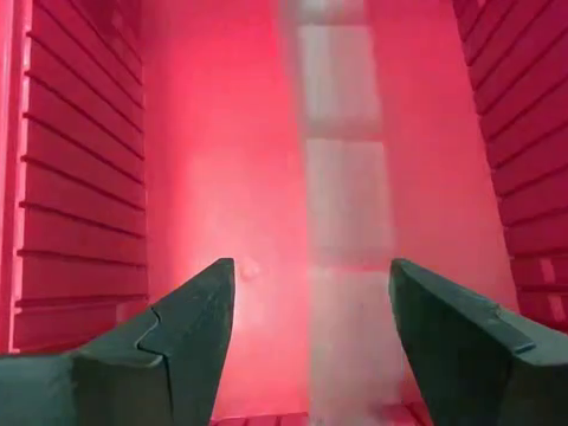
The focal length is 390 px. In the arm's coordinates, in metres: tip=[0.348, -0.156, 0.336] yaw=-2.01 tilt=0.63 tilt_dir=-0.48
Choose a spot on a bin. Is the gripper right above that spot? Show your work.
Bin: pixel (157, 173)
Spot straight below the gripper: (286, 309)
Gap right in the picture ≈ -0.137 m
Gap up in the picture ≈ 0.140 m
Picture right, in the arm's axes = (cos(yaw), sin(yaw)) = (cos(-2.01), sin(-2.01)) = (-0.425, -0.905)
Picture up, in the arm's axes = (-sin(yaw), cos(yaw)) = (0.905, -0.425)
Move = gap right * picture right + gap up * picture up = -0.137 * (-0.425, -0.905) + 0.140 * (0.905, -0.425) = (0.185, 0.064) m
Goal = tip + move = (0.348, -0.156) + (0.185, 0.064) = (0.533, -0.092) m
Length of the move = sqrt(0.185^2 + 0.064^2) = 0.196 m
Lined up (within 0.02 m)? 0.196 >= 0.02, so no
